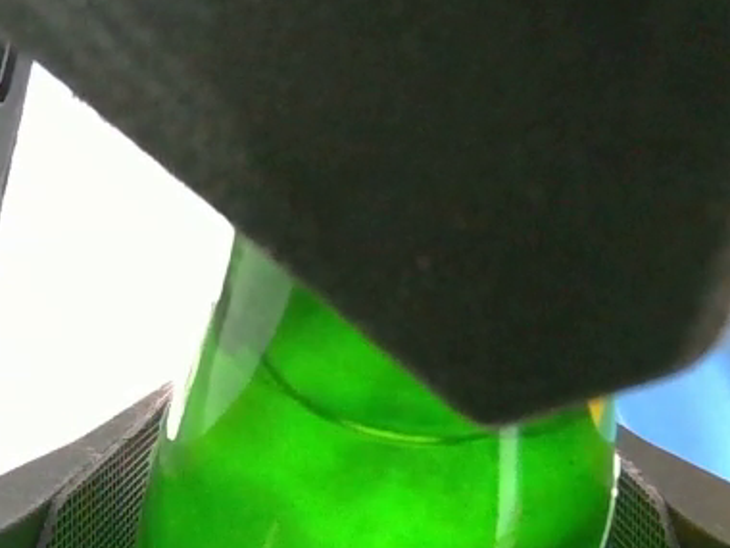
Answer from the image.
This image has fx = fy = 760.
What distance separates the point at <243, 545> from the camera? 0.081 m.
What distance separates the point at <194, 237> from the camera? 0.361 m.
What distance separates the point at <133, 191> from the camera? 0.375 m.
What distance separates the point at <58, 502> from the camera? 0.085 m.
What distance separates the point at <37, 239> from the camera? 0.361 m.
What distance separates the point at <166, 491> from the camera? 0.088 m.
